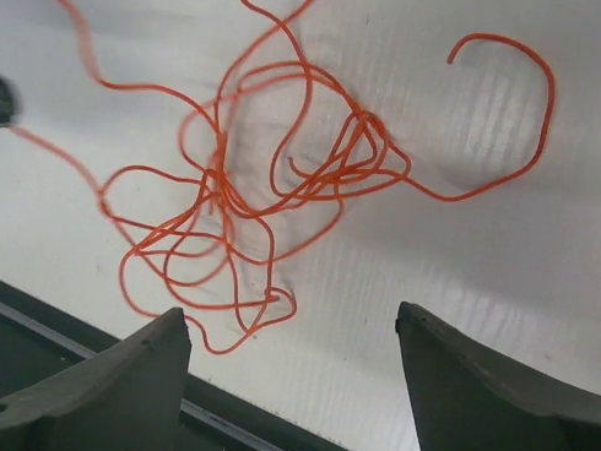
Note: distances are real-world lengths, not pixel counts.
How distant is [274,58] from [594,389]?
0.18 meters

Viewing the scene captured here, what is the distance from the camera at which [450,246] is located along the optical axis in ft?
0.62

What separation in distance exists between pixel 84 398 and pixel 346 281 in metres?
0.15

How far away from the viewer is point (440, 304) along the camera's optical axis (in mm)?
195

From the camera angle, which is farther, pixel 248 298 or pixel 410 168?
pixel 248 298

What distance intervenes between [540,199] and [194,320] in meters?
0.18

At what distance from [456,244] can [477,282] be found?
1.7 centimetres

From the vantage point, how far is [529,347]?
182 millimetres

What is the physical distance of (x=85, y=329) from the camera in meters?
0.31

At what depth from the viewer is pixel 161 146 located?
0.25 meters

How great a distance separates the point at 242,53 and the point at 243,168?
0.05 m

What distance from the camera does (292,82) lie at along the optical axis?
0.680ft

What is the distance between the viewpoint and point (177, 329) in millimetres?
130

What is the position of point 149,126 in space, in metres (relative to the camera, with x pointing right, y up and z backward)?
(-0.078, 0.050, -0.249)

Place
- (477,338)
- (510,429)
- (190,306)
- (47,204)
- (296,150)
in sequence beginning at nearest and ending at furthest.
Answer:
(510,429)
(477,338)
(296,150)
(190,306)
(47,204)

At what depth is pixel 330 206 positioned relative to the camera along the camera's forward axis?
20.9 centimetres

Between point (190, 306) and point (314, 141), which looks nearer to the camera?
point (314, 141)

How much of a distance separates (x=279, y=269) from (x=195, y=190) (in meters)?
0.06

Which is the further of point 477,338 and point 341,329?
point 341,329

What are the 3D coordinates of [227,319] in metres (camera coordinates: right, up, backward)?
(-0.038, -0.049, -0.249)

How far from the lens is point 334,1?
0.19 m

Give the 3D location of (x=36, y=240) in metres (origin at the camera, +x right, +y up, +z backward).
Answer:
(-0.175, -0.010, -0.314)

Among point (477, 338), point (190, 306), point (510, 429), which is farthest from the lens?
point (190, 306)
